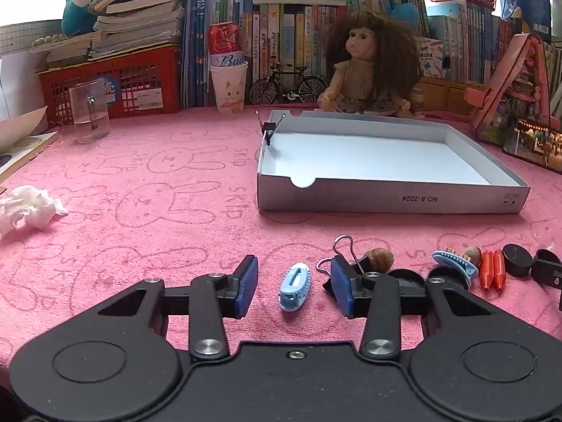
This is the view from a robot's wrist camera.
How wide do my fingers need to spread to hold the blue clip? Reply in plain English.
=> Close to 1.8 cm.
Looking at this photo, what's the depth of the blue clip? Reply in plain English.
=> Estimated at 16.1 cm.
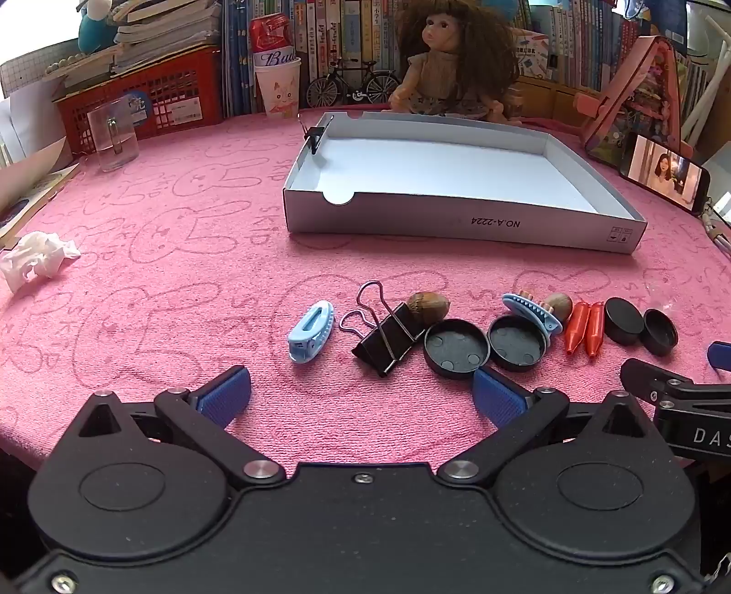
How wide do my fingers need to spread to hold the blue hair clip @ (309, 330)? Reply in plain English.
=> Close to 1.7 cm.
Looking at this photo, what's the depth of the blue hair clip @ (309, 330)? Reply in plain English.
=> Estimated at 16.6 cm.
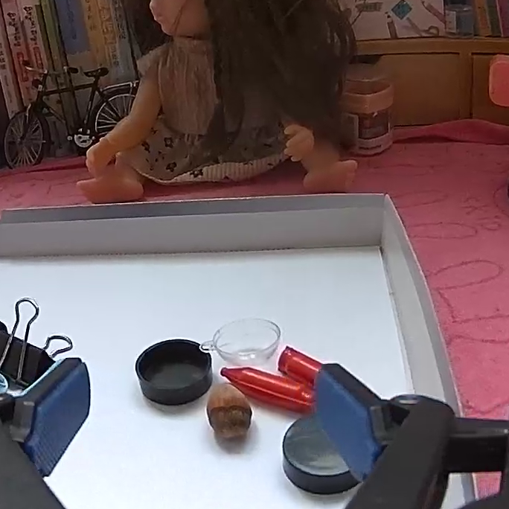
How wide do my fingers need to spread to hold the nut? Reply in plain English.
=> Close to 1.8 cm.
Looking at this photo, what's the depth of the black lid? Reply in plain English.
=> Estimated at 18.4 cm.
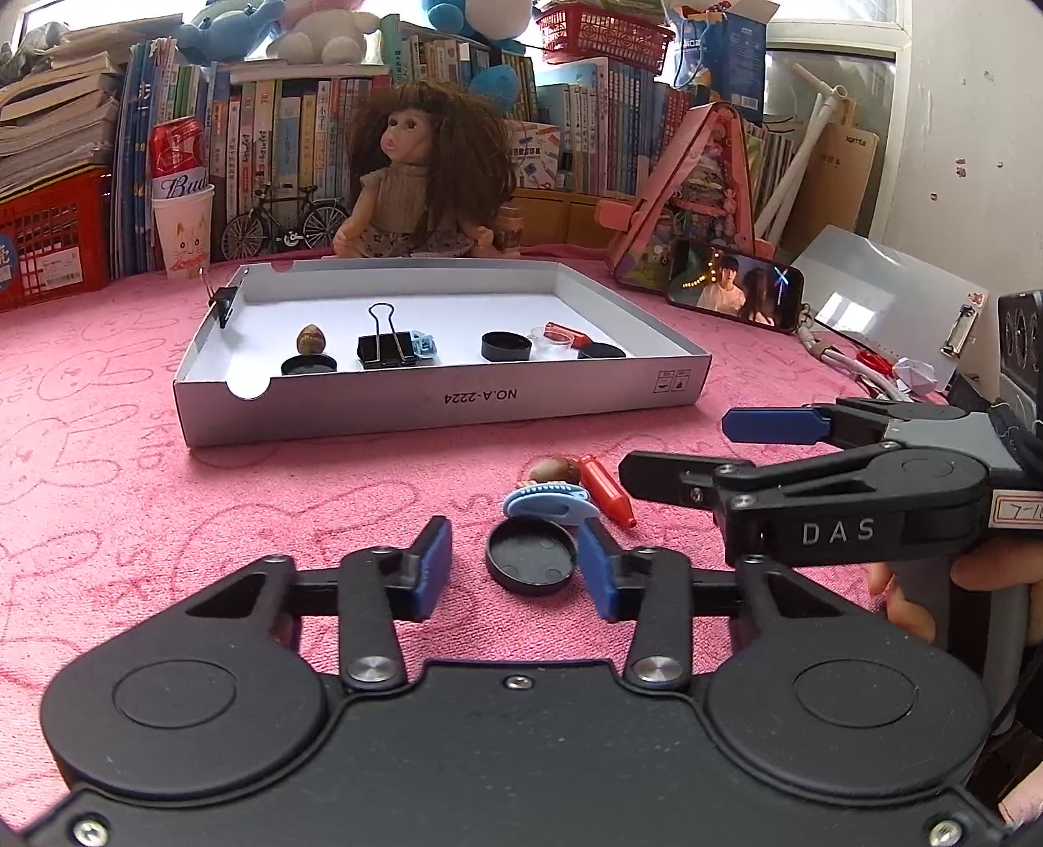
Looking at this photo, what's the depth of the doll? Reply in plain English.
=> Estimated at 48.6 cm.
